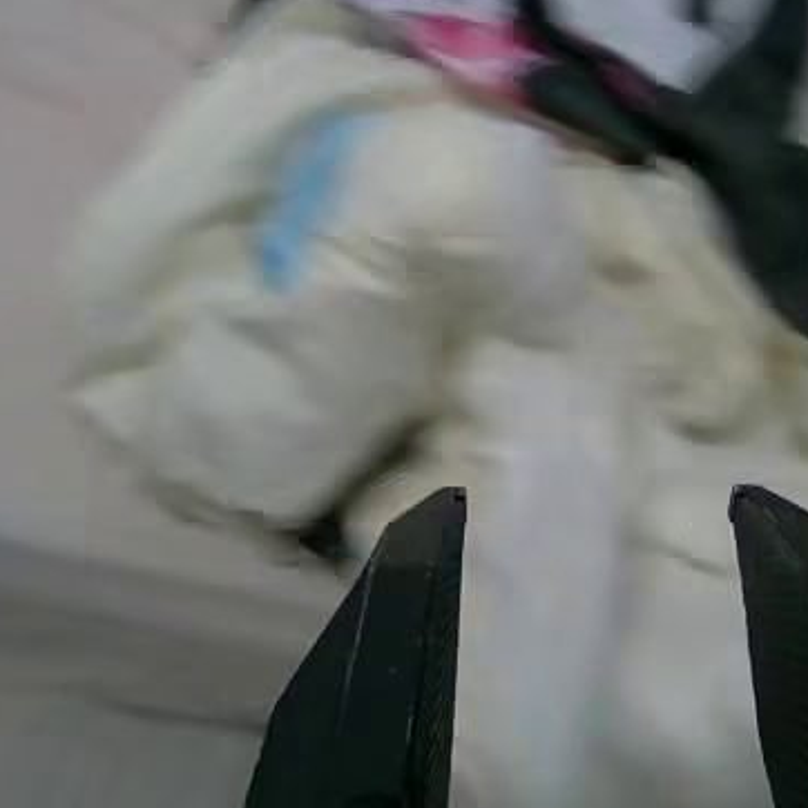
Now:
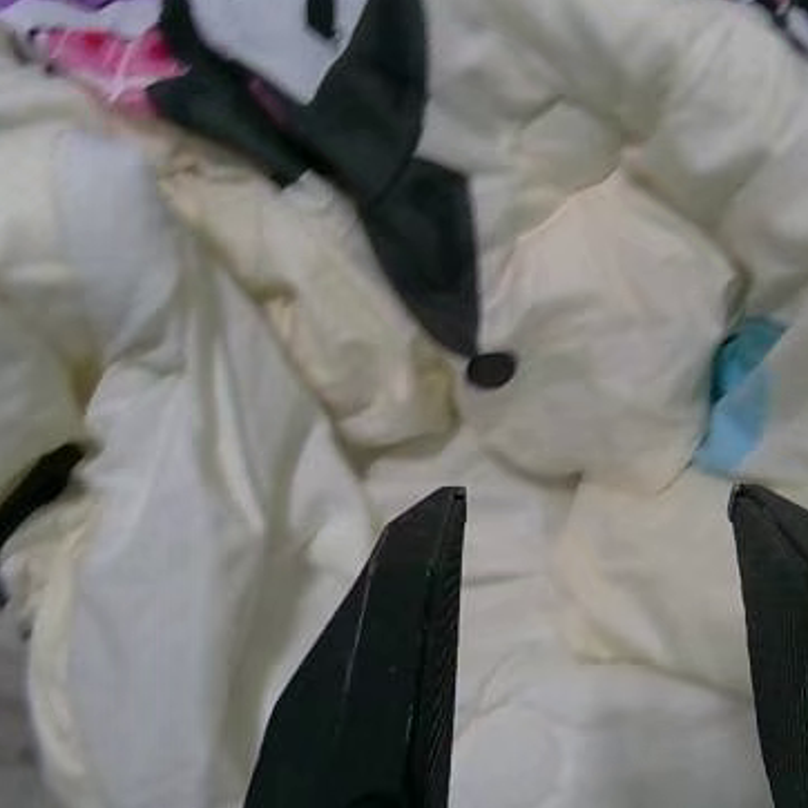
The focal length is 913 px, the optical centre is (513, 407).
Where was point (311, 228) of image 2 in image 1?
[667, 211]
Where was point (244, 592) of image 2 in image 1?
[615, 557]
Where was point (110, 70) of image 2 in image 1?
[468, 55]
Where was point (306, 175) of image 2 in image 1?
[661, 159]
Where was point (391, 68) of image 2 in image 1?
[776, 58]
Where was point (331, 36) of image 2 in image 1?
[715, 26]
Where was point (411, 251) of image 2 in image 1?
[771, 236]
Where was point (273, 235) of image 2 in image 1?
[630, 217]
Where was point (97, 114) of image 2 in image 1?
[452, 97]
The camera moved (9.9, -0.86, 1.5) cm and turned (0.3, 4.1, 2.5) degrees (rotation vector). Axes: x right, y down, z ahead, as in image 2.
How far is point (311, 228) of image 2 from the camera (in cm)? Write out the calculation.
In image 1: (667, 211)
Lens distortion: small
With the camera's turn undone = (667, 211) rotated by (-0.3, -4.1, -2.5) degrees = (592, 213)
Disparity in x = 592 - 311 = 281 px
Pixels from centre = 592 - 513 = 79 px
Depth = (focal length × move right - pixels from centre × move ahead) / disparity = (913 × 9.9 - 79 × 1.5) / 281 = (9038.7 - 118.5) / 281 = 8920.2 / 281 = 31.7 cm
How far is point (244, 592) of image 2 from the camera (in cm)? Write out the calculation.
In image 1: (615, 557)
Lens distortion: small
With the camera's turn undone = (615, 557) rotated by (-0.3, -4.1, -2.5) degrees = (556, 558)
Disparity in x = 556 - 244 = 312 px
Pixels from centre = 556 - 513 = 43 px
Depth = (focal length × move right - pixels from centre × move ahead) / disparity = (913 × 9.9 - 43 × 1.5) / 312 = (9038.7 - 64.5) / 312 = 8974.2 / 312 = 28.8 cm
